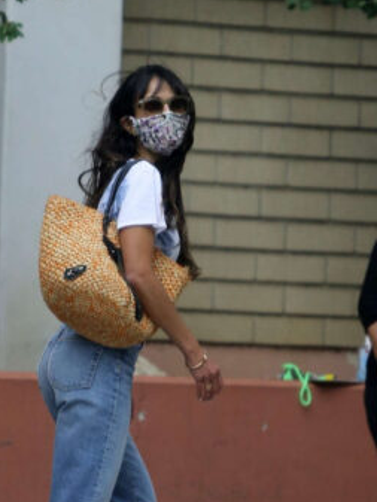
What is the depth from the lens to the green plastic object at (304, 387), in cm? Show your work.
Edges: (283, 364), (312, 403)
Physical size parallel to the image plane ≈ 19.9 cm
Size in the image = √((312 − 283)² + (403 − 364)²) = 49 px
Focal length ≈ 3370 px
Depth = focal length × physical size / size in the image = 3370 × 19.9 / 49 = 1368.6 cm
